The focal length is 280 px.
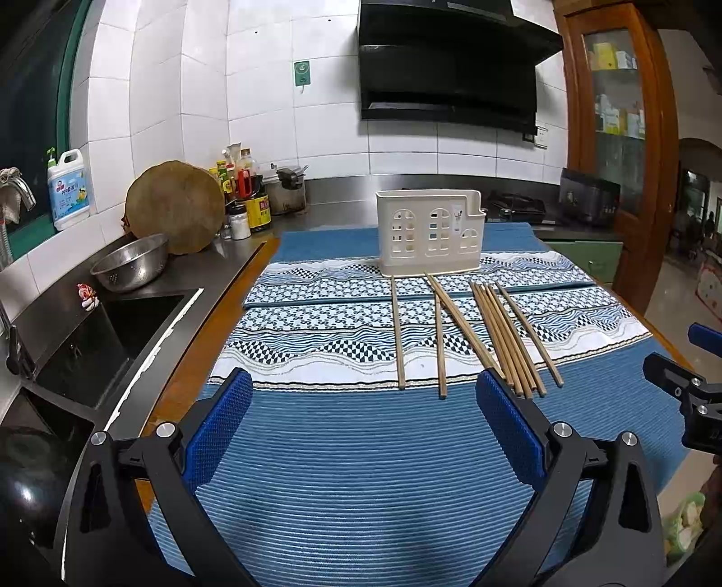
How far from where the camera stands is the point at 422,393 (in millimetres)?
269

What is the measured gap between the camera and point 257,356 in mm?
324

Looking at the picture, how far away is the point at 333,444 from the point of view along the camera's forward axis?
0.220 metres

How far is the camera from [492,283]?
0.447 metres

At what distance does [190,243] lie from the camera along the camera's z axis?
736 mm

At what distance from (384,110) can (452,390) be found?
3.833 feet

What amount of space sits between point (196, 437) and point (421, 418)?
22.0 cm

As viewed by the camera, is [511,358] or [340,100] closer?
[511,358]

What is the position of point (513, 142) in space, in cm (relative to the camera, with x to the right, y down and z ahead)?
(78.1, -78.1, 114.9)

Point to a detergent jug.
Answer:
[68, 190]

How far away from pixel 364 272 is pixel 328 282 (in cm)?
7.7

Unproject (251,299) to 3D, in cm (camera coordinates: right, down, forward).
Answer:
(-18.6, 1.2, 43.5)

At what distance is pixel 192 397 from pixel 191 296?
1.014 feet

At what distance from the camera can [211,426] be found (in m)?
0.073

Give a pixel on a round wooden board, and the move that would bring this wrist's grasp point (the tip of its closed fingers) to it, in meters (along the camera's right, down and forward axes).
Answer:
(176, 206), offset (-0.565, -0.294, 0.543)

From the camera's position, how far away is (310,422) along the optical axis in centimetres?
24.2

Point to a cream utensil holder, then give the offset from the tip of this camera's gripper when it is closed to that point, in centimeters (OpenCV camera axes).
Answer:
(431,233), offset (11.4, -13.3, 32.1)

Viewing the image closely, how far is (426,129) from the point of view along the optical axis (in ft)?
3.692

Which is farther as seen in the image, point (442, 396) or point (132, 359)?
point (132, 359)

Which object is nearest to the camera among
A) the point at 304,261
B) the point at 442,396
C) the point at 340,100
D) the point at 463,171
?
the point at 442,396

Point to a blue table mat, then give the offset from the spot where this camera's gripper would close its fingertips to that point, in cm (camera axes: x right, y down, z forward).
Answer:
(352, 452), offset (-0.9, 10.4, 8.2)

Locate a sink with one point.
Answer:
(104,334)
